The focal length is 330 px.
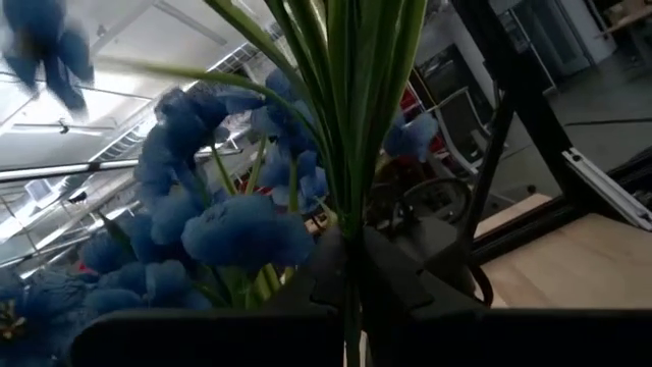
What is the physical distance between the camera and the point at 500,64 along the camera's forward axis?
0.514m

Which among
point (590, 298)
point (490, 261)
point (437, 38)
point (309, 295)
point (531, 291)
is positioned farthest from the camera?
point (437, 38)

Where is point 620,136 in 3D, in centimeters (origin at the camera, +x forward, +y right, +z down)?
(271.9, 244.3, -41.8)

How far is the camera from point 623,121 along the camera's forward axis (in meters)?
2.926

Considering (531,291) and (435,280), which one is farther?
(531,291)

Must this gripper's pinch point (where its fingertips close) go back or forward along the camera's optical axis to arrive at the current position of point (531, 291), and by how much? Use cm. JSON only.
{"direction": "forward", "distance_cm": 32.3}

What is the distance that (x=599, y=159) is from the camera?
2.539 m

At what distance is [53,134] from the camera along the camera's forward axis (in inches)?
138.38

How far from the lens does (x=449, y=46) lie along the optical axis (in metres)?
4.312

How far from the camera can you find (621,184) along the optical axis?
1.651 ft

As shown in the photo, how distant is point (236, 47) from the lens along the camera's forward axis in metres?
3.809

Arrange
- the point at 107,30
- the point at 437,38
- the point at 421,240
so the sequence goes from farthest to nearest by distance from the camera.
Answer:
the point at 437,38 → the point at 107,30 → the point at 421,240

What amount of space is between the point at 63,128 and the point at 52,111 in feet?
0.859

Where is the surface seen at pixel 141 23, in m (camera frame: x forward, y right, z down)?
(2.938, -1.684, -1.461)

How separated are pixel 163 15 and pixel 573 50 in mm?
4959

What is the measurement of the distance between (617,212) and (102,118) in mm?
4631

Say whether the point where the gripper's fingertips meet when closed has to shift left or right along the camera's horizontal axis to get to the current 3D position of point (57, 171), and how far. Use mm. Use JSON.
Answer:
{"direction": "left", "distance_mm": 2429}

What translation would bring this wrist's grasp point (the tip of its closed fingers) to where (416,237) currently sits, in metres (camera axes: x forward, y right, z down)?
(0.164, 0.063, 0.023)

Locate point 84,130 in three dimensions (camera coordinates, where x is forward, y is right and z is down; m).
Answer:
(3.794, -2.838, -0.643)

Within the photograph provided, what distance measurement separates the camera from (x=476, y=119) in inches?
110.27

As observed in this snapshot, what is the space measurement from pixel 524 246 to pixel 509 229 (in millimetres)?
39

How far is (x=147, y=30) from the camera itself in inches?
119.09

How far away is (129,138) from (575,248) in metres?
4.605

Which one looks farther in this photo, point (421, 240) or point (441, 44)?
point (441, 44)

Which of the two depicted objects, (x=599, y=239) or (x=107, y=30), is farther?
(x=107, y=30)

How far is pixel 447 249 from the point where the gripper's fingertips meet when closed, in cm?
15.3
